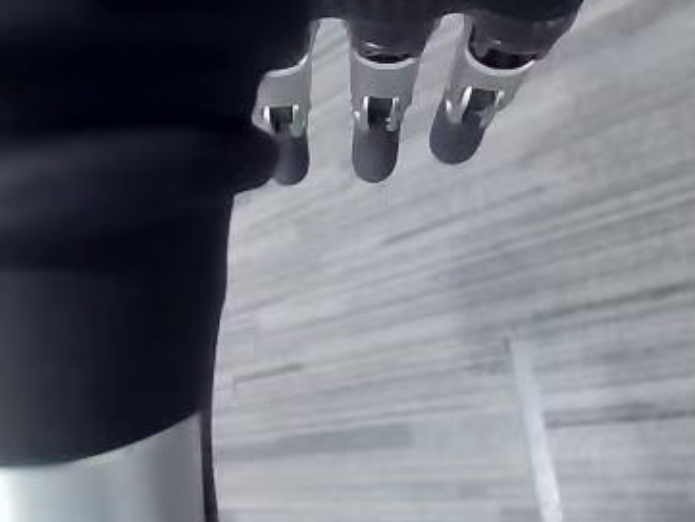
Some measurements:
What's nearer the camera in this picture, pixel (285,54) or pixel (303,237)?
Pixel (285,54).
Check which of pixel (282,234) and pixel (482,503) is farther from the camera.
Pixel (282,234).
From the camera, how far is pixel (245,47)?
0.059 m.
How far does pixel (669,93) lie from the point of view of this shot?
0.586 m.
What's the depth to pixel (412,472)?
0.712 m.
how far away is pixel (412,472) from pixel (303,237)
0.366 m.
